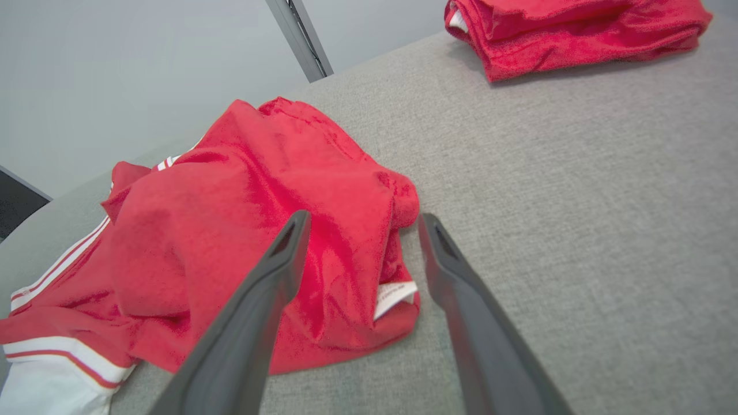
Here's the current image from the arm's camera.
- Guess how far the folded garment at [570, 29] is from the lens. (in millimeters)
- Estimated at 196 mm.
